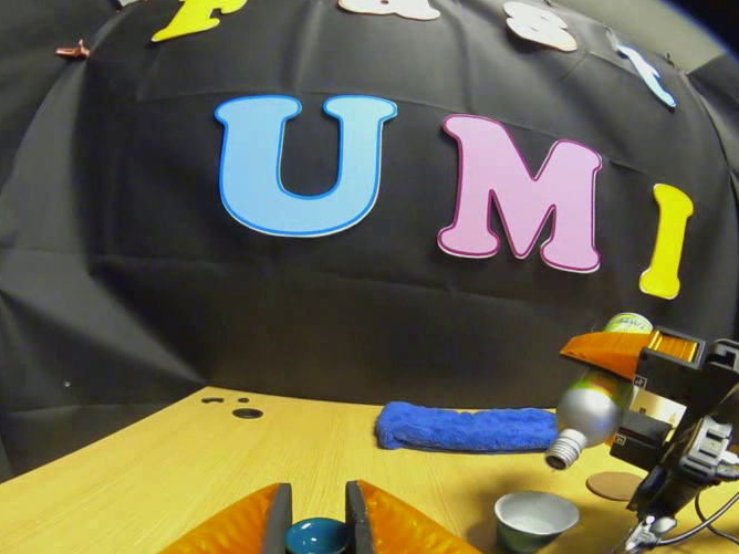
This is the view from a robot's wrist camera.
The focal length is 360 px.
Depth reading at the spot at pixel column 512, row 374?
0.669 m.
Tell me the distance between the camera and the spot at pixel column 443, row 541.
0.078 m.
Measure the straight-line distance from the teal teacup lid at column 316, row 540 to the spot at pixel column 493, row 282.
0.619 m.
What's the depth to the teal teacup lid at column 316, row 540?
0.091 m.
